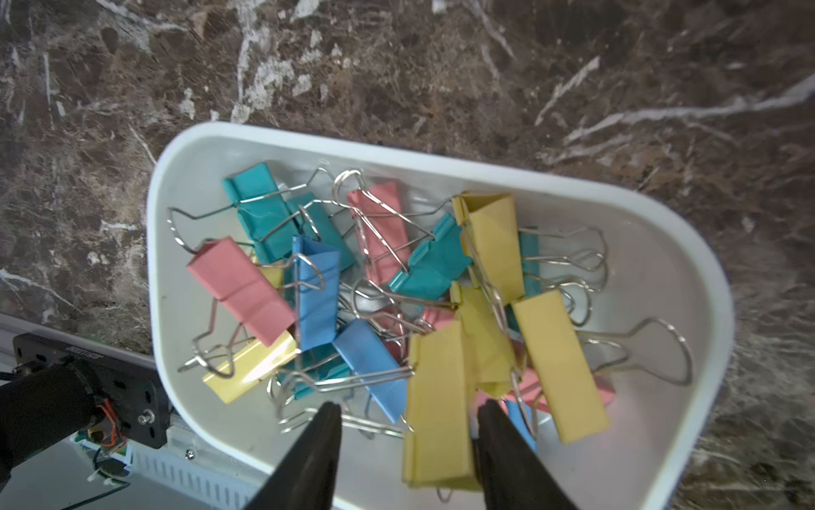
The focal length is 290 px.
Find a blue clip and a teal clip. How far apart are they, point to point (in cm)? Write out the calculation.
Blue clip: at (437, 262), depth ≈ 15.3 cm
Teal clip: at (261, 213), depth ≈ 16.8 cm
Offset in the image plane ≈ 10.5 cm
Depth offset = 16.8 - 15.3 = 1.5 cm
Straight-line distance = √(offset in the image plane² + depth offset²) = √(10.5² + 1.5²) = 10.6 cm
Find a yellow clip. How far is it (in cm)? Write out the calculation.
Position in the image: (547, 330)
Opposite edges: (537, 374), (584, 357)
Span in pixels = √((584 - 537)² + (374 - 357)²) = 50 px
Physical span ≈ 1.8 cm
Depth = focal length · physical span / span in pixels = 290 · 1.8 / 50 = 10.4 cm
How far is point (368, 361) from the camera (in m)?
0.146
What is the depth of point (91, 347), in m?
0.282
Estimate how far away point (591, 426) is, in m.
0.100
